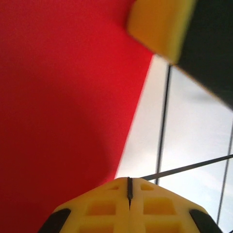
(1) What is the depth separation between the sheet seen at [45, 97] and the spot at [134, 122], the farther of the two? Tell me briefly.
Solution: Roughly 2.9 centimetres farther from the camera.
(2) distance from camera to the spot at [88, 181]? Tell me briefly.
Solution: Close to 10.6 centimetres.
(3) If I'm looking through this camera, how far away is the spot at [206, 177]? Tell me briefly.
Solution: 17.2 centimetres, roughly.
